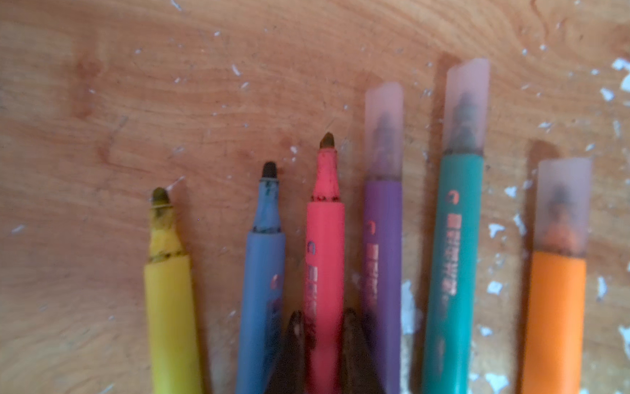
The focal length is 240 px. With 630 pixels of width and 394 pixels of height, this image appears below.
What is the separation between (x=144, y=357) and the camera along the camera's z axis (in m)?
0.10

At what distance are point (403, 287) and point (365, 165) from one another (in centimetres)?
5.1

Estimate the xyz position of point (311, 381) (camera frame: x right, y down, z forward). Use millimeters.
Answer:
(-1, 56, 81)

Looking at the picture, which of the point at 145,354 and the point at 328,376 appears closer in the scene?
the point at 328,376

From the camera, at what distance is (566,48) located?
0.11 meters

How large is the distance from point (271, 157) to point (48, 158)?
0.313 feet

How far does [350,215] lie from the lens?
0.10 meters

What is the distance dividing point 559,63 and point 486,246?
0.09m

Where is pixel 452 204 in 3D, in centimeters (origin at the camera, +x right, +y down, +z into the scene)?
(5.3, 0.2, 9.4)

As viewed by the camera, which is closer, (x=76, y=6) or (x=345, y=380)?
(x=345, y=380)

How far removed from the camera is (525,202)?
105mm

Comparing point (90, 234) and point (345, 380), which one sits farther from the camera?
point (90, 234)

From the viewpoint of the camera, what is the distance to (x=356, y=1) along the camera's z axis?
0.11 m

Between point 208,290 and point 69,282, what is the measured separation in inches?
2.26

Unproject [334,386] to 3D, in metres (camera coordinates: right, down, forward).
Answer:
(0.005, 0.047, 0.066)

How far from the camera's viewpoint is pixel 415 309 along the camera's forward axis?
4.04 inches

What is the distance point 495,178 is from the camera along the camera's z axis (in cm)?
10.5

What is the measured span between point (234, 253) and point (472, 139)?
10.5 centimetres

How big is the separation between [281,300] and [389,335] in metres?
0.04

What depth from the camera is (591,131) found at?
0.10 m

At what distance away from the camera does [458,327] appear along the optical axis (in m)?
0.09
